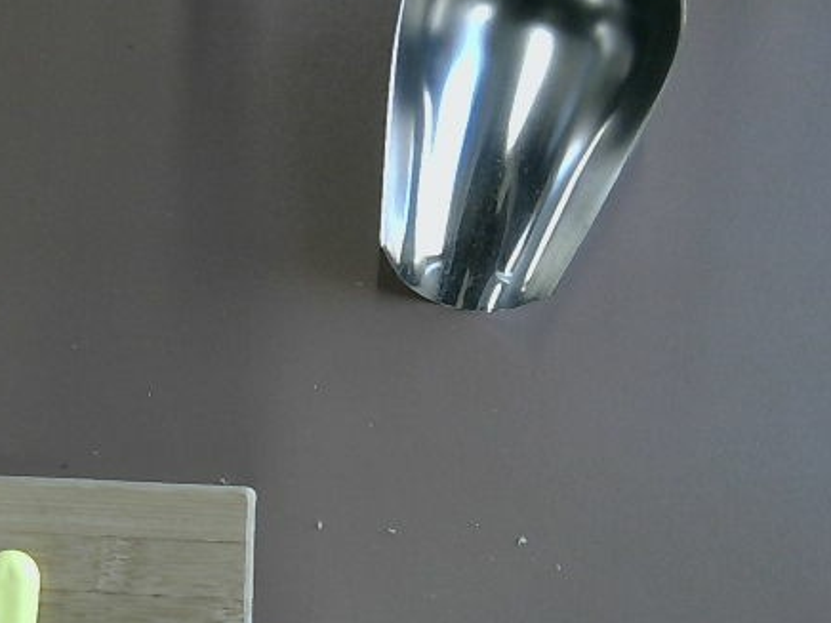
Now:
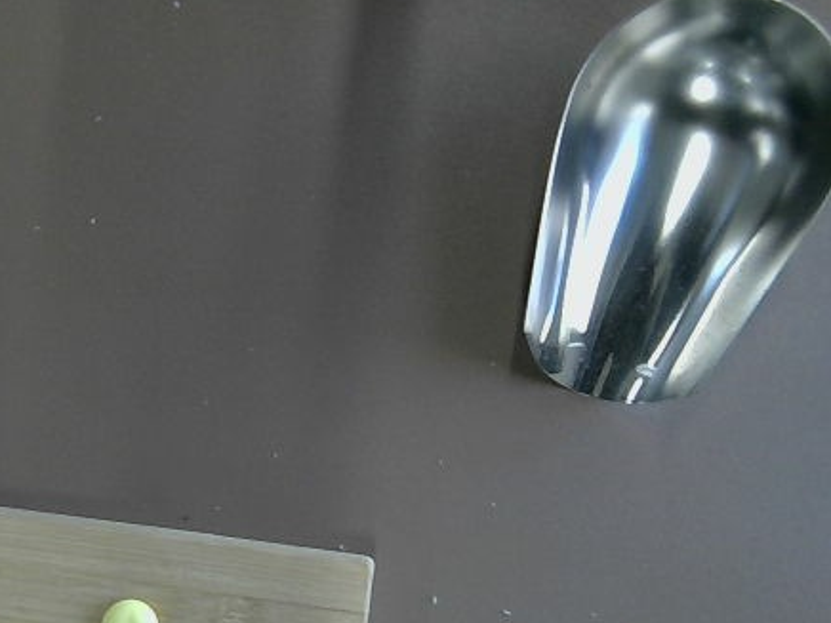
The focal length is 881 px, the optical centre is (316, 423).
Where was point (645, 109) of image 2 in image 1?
[482, 11]
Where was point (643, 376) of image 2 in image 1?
[501, 282]
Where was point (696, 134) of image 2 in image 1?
[536, 32]
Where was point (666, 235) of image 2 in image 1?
[512, 140]
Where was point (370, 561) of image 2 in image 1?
[250, 491]
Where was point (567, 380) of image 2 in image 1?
[430, 294]
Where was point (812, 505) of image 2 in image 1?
[681, 399]
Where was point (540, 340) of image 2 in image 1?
[397, 258]
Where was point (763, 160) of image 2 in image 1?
[605, 54]
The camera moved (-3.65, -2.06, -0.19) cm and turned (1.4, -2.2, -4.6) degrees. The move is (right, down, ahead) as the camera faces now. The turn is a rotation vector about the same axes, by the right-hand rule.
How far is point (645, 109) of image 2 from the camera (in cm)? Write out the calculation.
Match in image 1: (482, 11)
Lens distortion: small
Without the rotation = (482, 11) rotated by (-1.4, 2.2, 4.6) degrees = (547, 49)
Disparity in x = 547 - 645 = -98 px
Pixels from centre = 547 - 316 = 231 px
Depth = (focal length · move right - pixels from centre · move ahead) / disparity = (881 · (-3.65) - 231 · (-0.19)) / (-98) = (-3215.65 - (-43.89)) / (-98) = -3171.76 / (-98) = 32.4 cm
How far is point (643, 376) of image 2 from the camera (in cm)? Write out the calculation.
Match in image 1: (501, 282)
Lens distortion: small
Without the rotation = (501, 282) rotated by (-1.4, 2.2, 4.6) degrees = (546, 320)
Disparity in x = 546 - 643 = -97 px
Pixels from centre = 546 - 316 = 230 px
Depth = (focal length · move right - pixels from centre · move ahead) / disparity = (881 · (-3.65) - 230 · (-0.19)) / (-97) = (-3215.65 - (-43.7)) / (-97) = -3171.95 / (-97) = 32.7 cm
